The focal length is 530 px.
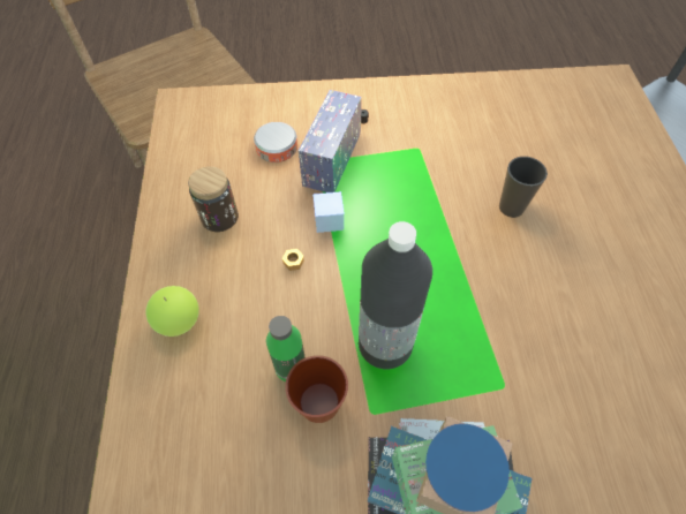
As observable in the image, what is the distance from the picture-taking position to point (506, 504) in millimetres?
611

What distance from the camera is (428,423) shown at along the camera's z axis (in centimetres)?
74.2

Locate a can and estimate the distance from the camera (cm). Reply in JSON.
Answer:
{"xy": [276, 142], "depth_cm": 102.9}

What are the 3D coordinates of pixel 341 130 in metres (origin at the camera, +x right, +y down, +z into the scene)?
(-0.002, -0.230, 0.955)

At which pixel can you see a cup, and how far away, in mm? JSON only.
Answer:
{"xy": [317, 387], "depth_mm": 802}

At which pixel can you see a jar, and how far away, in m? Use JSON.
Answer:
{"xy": [213, 198], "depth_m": 0.881}

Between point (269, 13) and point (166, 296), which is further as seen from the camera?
point (269, 13)

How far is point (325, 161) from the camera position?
0.931m

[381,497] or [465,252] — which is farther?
[465,252]

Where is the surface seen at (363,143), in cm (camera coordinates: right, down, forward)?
(4.3, -23.3, 107.4)

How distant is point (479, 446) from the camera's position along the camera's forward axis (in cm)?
59.0

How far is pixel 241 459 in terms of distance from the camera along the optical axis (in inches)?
29.63

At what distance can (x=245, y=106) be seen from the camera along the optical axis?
1133 millimetres

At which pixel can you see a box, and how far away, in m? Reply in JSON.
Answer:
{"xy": [330, 142], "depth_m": 0.940}

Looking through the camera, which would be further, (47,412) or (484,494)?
(47,412)

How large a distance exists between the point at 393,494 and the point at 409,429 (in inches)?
3.69

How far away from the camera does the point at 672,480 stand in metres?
0.732

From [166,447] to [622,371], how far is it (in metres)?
0.696

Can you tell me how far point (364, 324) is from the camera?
0.727m

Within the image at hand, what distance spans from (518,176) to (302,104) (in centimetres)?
48.4

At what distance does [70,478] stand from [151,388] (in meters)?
0.926
